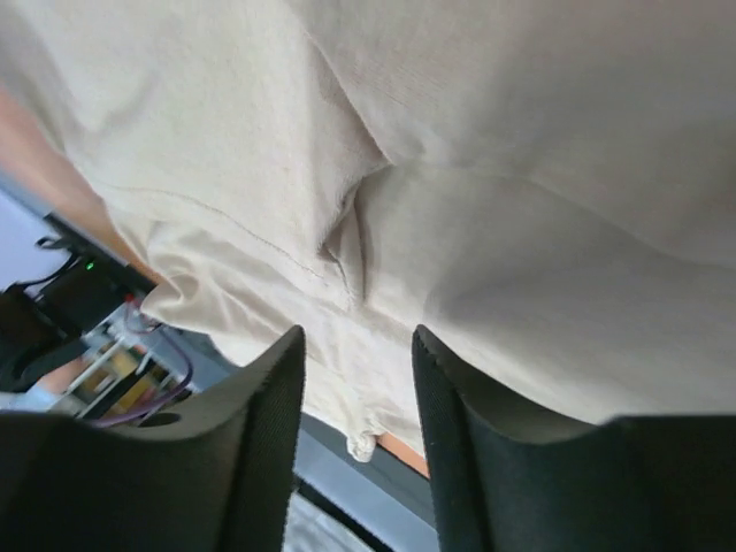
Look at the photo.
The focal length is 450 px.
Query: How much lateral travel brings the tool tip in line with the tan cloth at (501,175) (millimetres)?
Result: Centering the tool tip on the tan cloth calls for a sideways translation of 32 millimeters right.
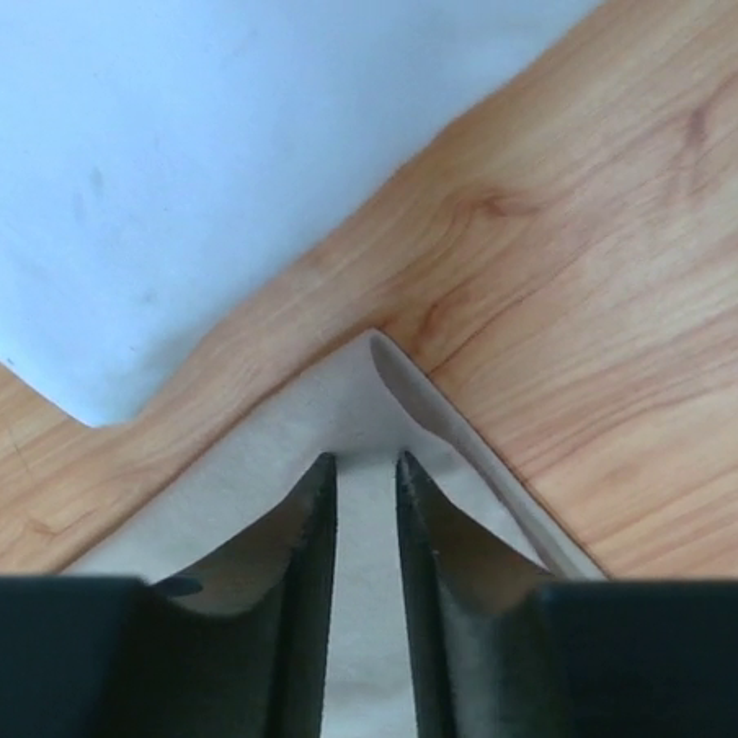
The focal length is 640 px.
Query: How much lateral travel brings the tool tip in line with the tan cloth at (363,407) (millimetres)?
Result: Centering the tool tip on the tan cloth calls for a sideways translation of 1 millimeter left.
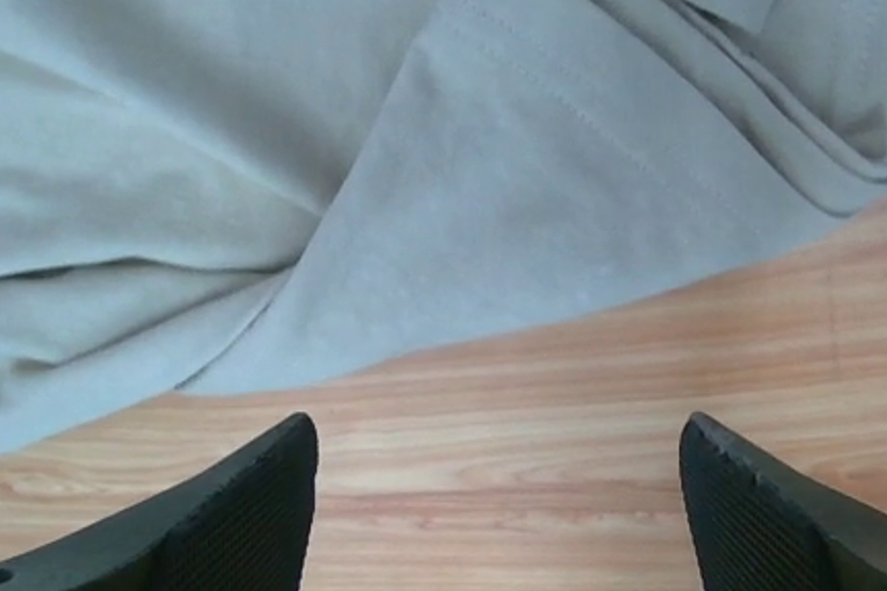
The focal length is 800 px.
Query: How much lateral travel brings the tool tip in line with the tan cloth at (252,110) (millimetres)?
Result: Centering the tool tip on the tan cloth at (252,110) calls for a sideways translation of 68 millimeters left.
